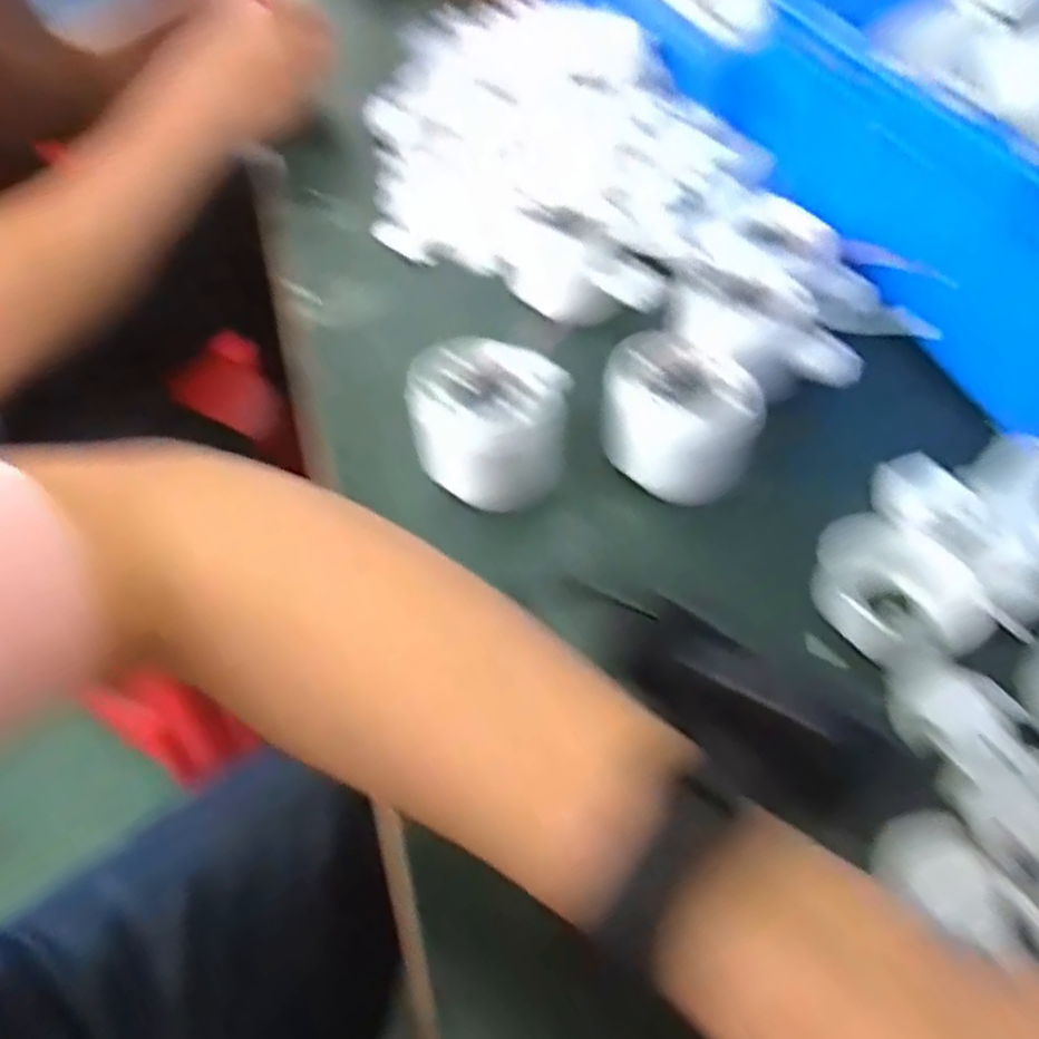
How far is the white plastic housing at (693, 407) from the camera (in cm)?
38.2
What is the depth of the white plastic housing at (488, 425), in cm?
36.7
